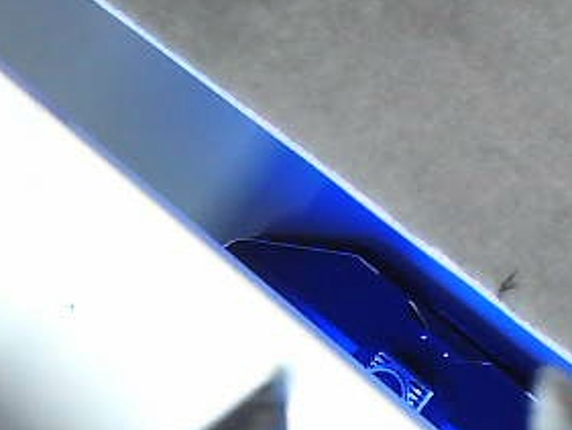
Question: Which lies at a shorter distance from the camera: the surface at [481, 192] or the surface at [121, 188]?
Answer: surface at [481, 192]

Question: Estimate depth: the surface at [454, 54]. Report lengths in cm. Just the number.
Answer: 34.8

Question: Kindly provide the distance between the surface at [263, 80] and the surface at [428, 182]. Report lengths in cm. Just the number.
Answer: 8.1

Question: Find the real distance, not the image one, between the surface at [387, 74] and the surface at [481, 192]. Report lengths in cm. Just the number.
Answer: 6.1

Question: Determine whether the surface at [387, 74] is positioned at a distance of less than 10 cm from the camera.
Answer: No

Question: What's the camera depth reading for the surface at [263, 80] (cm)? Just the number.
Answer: 37.4

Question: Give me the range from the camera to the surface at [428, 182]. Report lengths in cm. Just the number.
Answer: 34.4

